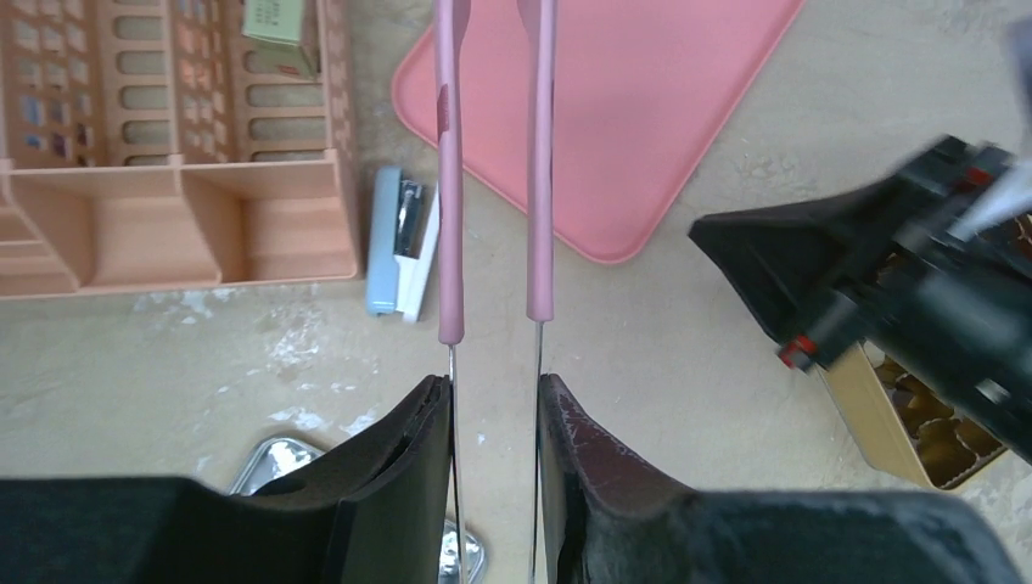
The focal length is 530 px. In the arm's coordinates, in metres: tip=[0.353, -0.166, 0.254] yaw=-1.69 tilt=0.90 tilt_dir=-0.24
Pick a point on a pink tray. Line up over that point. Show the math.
Pink tray: pixel (661, 57)
Spot straight below the gripper: (459, 348)
Offset right in the picture ≈ 0.154 m
Offset up in the picture ≈ 0.229 m
Picture right, in the arm's axes = (cos(yaw), sin(yaw)) = (cos(-1.69), sin(-1.69)) = (-0.119, -0.993)
Picture up, in the arm's axes = (-sin(yaw), cos(yaw)) = (0.993, -0.119)
Move = offset right × picture right + offset up × picture up = 0.154 × (-0.119, -0.993) + 0.229 × (0.993, -0.119) = (0.209, -0.180) m
Target = tip + move = (0.353, -0.166) + (0.209, -0.180) = (0.562, -0.346) m
Distance to move = √(0.209² + (-0.180)²) = 0.276 m
Lined up to begin with (within 0.02 m)? 0.276 ≥ 0.02, so no
